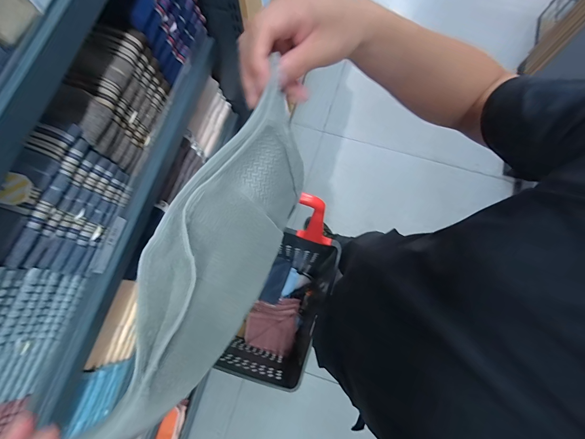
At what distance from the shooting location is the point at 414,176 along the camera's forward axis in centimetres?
179.5

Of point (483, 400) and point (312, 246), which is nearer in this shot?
point (483, 400)

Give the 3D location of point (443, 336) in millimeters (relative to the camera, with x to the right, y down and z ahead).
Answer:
(126, 98, 246)

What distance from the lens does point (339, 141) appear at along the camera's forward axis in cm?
182.6

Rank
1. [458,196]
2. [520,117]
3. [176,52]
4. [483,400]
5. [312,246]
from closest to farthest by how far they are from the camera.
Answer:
[483,400] < [520,117] < [176,52] < [312,246] < [458,196]

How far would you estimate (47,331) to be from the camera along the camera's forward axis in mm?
465

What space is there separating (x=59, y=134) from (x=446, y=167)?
72.16 inches

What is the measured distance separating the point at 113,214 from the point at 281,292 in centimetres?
85.0

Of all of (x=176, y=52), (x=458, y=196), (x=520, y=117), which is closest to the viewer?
(x=520, y=117)

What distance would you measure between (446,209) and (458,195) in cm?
10.3

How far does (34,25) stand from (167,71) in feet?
0.847

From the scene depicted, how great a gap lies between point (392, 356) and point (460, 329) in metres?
0.092

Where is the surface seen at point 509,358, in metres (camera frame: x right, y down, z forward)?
(0.142, 0.091, 0.193)

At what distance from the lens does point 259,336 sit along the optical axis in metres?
1.243

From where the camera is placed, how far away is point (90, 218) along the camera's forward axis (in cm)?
47.6

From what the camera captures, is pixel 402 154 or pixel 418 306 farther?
pixel 402 154

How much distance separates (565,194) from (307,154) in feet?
5.249

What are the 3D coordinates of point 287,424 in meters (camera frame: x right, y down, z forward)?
(-0.027, 1.110, 1.602)

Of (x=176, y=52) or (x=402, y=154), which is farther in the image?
(x=402, y=154)

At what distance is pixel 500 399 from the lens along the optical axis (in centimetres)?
18.7

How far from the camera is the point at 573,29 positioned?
1.528 m

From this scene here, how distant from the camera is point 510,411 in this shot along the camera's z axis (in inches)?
7.09

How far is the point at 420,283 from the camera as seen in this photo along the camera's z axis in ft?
1.035
